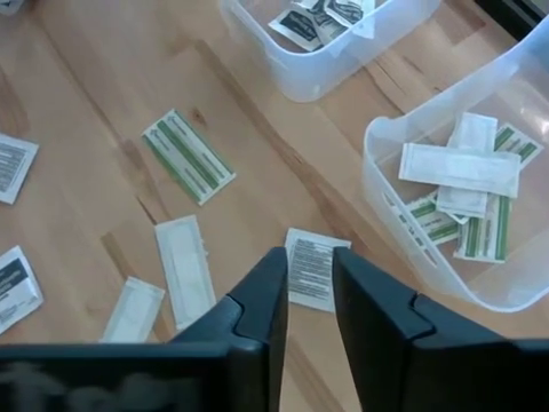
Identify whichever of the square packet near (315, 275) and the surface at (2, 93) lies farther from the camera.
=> the surface at (2, 93)
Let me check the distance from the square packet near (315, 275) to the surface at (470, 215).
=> 12.6 cm
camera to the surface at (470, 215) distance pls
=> 27.6 cm
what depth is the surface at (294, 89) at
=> 31.1 cm
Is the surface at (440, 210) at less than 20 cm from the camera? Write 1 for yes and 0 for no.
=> 0
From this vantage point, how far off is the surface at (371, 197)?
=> 28.5 cm
